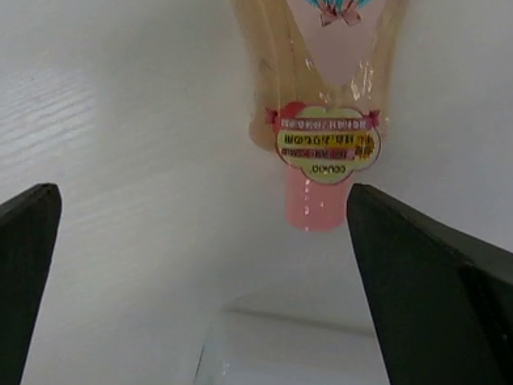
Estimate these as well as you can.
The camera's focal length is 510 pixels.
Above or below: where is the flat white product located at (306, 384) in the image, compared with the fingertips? In the image, the flat white product located at (306, 384) is below the fingertips.
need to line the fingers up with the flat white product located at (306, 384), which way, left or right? For the flat white product located at (306, 384), it's right.
